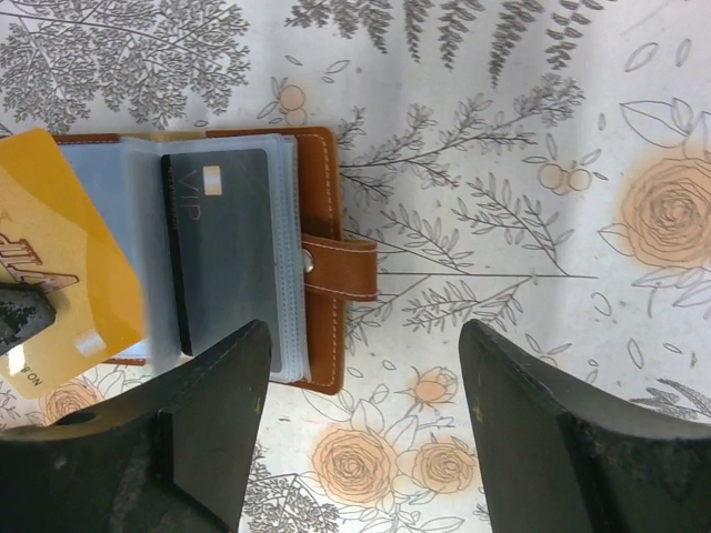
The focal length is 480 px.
How far does the spot at pixel (x=108, y=208) lie from the point of view of this shot?
=> about 200 millimeters
Please determine how far apart the spot at pixel (x=4, y=382) and the spot at pixel (x=108, y=208) are.
=> about 128 millimeters
For this image, determine the depth of the spot at pixel (x=222, y=183).
=> about 188 millimeters
Tell me whether the spot at pixel (x=70, y=321) is closer to the camera than the spot at pixel (x=207, y=358).
=> no
